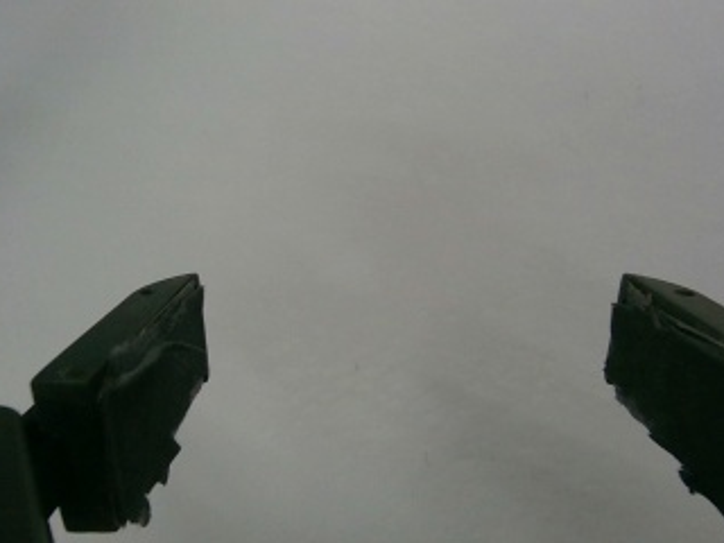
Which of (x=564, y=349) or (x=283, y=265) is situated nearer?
(x=564, y=349)

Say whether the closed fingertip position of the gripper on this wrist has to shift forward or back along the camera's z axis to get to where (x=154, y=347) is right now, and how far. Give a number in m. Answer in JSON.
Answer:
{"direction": "back", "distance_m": 0.036}

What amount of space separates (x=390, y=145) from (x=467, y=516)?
140 millimetres

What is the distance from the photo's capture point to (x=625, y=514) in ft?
0.433

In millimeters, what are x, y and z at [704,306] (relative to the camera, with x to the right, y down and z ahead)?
(55, 6, 78)

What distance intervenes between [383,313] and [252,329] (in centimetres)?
4.7

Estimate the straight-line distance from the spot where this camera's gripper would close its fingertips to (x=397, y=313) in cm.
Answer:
5.8

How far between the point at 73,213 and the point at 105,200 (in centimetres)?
1.5

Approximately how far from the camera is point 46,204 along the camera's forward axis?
22.1 cm

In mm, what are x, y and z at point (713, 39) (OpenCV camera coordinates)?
(146, -96, 201)

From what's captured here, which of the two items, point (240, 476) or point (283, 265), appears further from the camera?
point (283, 265)

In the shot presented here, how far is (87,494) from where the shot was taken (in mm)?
66

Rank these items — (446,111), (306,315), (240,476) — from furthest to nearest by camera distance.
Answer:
(446,111), (306,315), (240,476)

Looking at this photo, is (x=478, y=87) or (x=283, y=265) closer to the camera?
(x=283, y=265)

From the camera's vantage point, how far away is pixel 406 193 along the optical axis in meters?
0.192

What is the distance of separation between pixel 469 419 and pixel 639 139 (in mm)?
126

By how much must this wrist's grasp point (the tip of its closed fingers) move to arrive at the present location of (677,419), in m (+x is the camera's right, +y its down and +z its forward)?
(0.040, 0.017, -0.036)

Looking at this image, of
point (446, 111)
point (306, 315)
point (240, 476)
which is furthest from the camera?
point (446, 111)

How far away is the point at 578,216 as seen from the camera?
0.575 ft

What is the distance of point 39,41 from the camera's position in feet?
0.929

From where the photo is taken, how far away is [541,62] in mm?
212

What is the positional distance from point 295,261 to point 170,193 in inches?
2.75

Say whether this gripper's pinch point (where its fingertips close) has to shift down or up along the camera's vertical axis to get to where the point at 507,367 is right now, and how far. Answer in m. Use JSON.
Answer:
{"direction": "down", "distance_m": 0.024}

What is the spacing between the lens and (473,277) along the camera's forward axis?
6.74 inches

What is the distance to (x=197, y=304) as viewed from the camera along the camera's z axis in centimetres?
9.0

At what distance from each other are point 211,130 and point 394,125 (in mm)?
85

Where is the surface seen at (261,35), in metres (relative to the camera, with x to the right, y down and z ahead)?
(-0.052, -0.122, 0.254)
